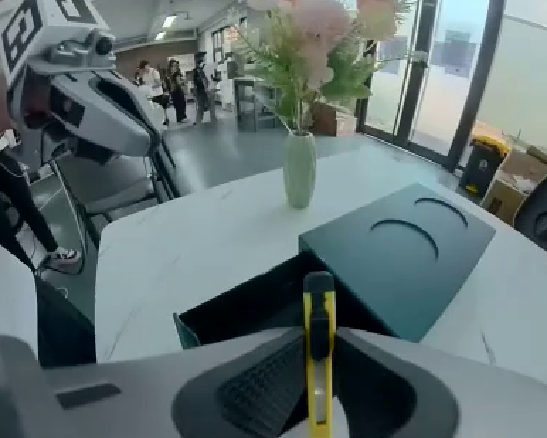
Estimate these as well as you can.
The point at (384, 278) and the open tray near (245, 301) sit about 14.2cm from each other.
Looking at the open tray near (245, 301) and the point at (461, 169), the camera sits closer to the open tray near (245, 301).
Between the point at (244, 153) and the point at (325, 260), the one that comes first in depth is the point at (325, 260).
